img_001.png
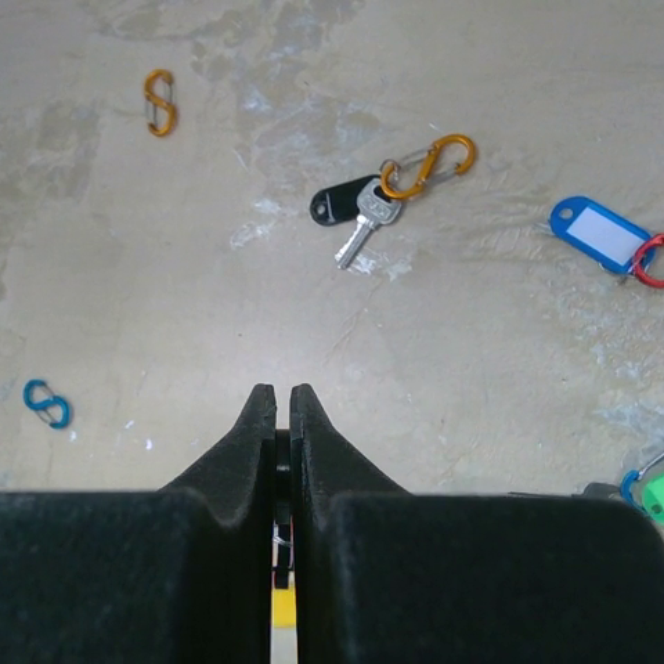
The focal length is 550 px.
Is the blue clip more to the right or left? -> Left
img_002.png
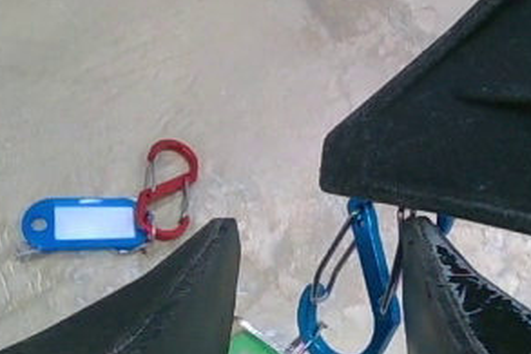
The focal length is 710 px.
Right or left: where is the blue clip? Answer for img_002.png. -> Right
